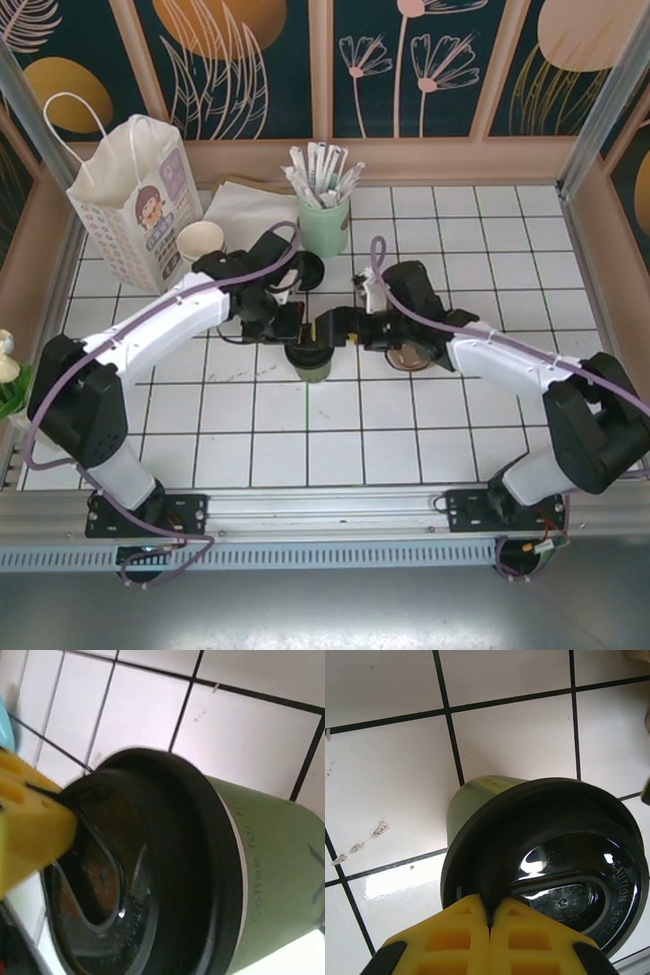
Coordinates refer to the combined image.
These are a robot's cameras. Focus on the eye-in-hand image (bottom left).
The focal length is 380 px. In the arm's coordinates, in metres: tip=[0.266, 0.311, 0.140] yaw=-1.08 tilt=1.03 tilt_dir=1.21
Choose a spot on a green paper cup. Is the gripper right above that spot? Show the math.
Green paper cup: pixel (282, 860)
Going straight down, the gripper lands at: (169, 908)
Gap right in the picture ≈ 0.005 m
Gap up in the picture ≈ 0.012 m
Picture right, in the arm's axes = (cos(yaw), sin(yaw)) = (cos(-1.08), sin(-1.08)) = (0.471, -0.882)
Picture up, in the arm's axes = (-sin(yaw), cos(yaw)) = (0.882, 0.471)
Move = gap right * picture right + gap up * picture up = 0.005 * (0.471, -0.882) + 0.012 * (0.882, 0.471) = (0.013, 0.001) m
Goal = tip + move = (0.266, 0.311) + (0.013, 0.001) = (0.279, 0.312) m
Distance to move = sqrt(0.013^2 + 0.001^2) = 0.013 m
Lined up (within 0.02 m)? 0.013 < 0.02, so yes
